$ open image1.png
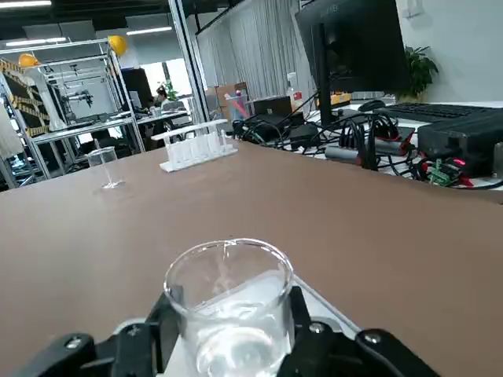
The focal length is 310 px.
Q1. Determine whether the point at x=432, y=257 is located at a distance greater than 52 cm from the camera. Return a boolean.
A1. false

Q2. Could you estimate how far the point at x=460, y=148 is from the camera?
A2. 49.2 cm

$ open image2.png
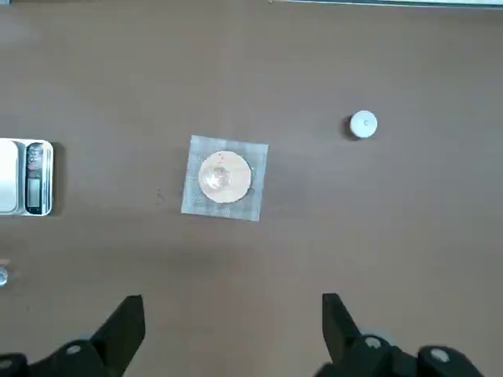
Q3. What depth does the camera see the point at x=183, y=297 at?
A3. 61.9 cm

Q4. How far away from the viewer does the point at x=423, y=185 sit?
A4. 61.3 cm

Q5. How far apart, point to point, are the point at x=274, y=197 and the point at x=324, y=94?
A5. 22.9 cm

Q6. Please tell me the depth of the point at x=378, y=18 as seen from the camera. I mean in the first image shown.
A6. 80.5 cm

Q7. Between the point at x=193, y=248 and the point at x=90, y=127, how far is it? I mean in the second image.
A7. 31.7 cm

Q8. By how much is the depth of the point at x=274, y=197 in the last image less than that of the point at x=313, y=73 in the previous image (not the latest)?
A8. 51.5 cm

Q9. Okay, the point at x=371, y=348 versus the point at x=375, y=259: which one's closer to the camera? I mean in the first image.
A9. the point at x=371, y=348

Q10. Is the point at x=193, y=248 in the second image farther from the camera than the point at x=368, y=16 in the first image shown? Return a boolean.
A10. false

